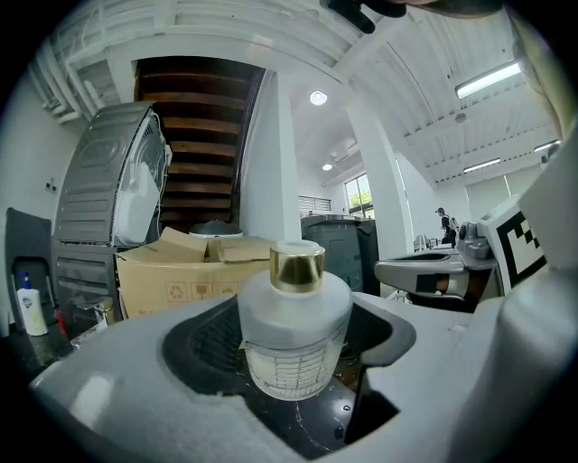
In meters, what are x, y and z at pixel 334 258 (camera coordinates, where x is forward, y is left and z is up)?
(0.880, -0.287, -0.194)

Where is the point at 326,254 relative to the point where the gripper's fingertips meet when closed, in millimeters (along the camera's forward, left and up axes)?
(746, -216, -110)

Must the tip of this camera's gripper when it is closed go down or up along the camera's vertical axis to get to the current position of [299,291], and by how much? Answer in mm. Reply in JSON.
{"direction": "up", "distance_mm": 20}

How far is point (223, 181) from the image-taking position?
1730 mm

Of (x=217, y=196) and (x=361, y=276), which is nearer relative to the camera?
(x=361, y=276)

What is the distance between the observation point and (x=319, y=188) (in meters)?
6.72

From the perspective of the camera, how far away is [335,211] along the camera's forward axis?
670.2 cm

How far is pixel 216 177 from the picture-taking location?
1.61 m

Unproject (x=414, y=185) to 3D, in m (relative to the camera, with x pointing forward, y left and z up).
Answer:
(4.098, -4.724, 1.679)

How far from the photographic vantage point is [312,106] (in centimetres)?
325.0

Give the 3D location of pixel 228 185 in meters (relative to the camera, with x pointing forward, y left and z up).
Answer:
(1.765, 0.877, 0.608)

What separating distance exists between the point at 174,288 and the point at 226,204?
6.201 ft

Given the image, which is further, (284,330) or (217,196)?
(217,196)

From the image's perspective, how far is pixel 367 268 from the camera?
1203 millimetres

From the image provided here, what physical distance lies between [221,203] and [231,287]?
1900mm

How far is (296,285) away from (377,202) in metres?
1.23

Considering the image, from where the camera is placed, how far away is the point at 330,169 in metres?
6.56

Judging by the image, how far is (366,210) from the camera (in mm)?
5658

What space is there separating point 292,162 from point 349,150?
19.039 ft

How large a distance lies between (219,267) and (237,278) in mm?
51

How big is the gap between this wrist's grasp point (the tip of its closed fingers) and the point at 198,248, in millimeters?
757

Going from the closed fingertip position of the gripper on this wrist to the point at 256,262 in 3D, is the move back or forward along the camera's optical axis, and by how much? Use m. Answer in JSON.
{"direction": "forward", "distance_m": 0.213}

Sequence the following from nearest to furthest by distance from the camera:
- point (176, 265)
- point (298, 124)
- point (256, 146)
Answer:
point (176, 265), point (256, 146), point (298, 124)

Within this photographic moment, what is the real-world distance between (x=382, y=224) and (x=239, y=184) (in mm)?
2214

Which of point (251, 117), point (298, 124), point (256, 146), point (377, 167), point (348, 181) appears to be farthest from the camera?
point (348, 181)

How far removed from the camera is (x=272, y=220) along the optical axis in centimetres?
78.9

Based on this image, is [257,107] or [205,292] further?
[257,107]
